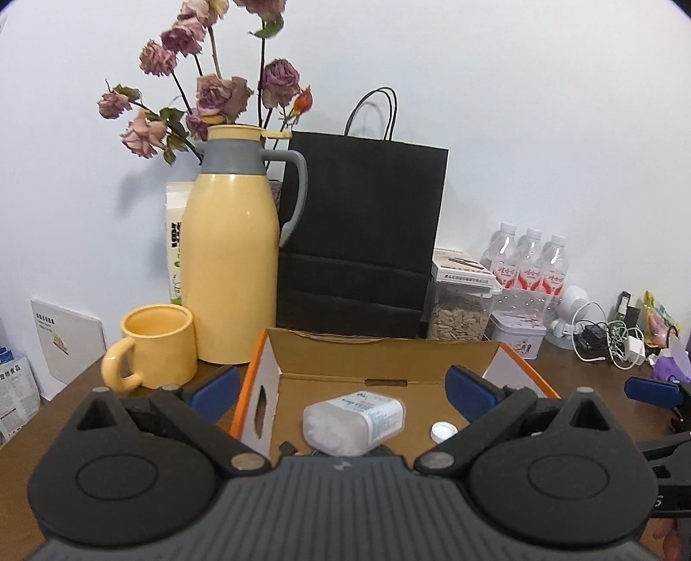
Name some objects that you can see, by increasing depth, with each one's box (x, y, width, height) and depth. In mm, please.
1. clear plastic container: [303, 391, 103, 66]; 258 mm
2. yellow mug: [101, 304, 96, 88]; 312 mm
3. white round lid: [431, 421, 27, 23]; 313 mm
4. dried rose: [139, 40, 38, 36]; 338 mm
5. dried rose: [197, 74, 35, 43]; 341 mm
6. dried rose: [120, 110, 46, 49]; 346 mm
7. dried rose: [262, 59, 38, 49]; 359 mm
8. dried rose: [221, 76, 33, 47]; 369 mm
9. dried rose: [185, 109, 23, 32]; 372 mm
10. dried rose: [98, 91, 34, 28]; 376 mm
11. open cardboard box: [230, 329, 329, 136]; 396 mm
12. clear plastic container: [427, 282, 74, 59]; 498 mm
13. black paper bag: [277, 89, 171, 248]; 506 mm
14. plastic water bottle: [505, 228, 37, 62]; 547 mm
15. plastic water bottle: [537, 235, 31, 60]; 555 mm
16. plastic water bottle: [480, 223, 37, 64]; 560 mm

